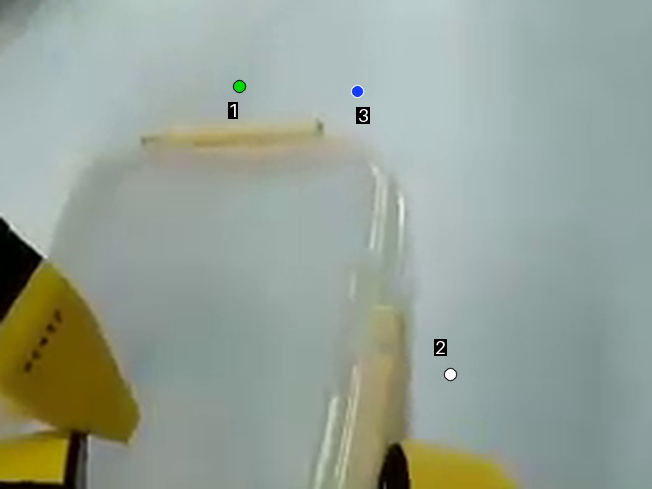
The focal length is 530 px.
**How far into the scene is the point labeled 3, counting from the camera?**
26.8 cm

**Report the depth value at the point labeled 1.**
28.9 cm

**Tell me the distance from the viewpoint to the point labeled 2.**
18.7 cm

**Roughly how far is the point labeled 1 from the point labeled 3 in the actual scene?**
7.0 cm

